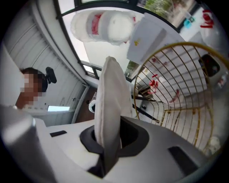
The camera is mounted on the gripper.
What's the range from the camera to the surface at (93,97)? A rough figure will do.
11ft
If you measured straight from the surface at (93,97) to the surface at (145,106) with a ruler, what would you get? A rough figure will do.
10ft
Say which is more distant from the camera: the surface at (145,106) or the surface at (131,69).
the surface at (131,69)
distance camera the surface at (83,79)
A rough figure will do.
9ft
